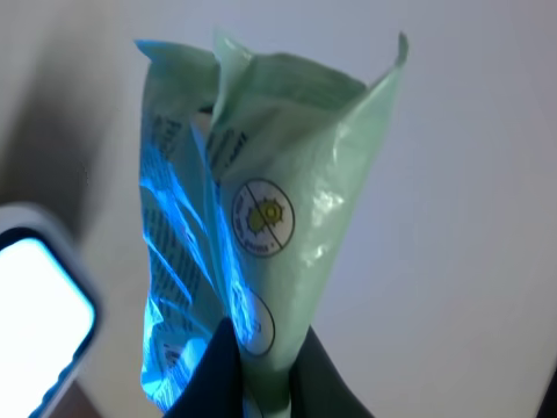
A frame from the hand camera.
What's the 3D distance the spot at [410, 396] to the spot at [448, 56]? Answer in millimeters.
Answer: 280 millimeters
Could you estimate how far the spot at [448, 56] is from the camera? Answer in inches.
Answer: 8.2 inches
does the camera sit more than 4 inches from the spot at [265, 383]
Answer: no
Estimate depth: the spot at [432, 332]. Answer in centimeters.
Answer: 29.9 centimeters
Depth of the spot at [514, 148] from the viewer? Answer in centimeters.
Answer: 24.3 centimeters
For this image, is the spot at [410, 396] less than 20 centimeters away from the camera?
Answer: no
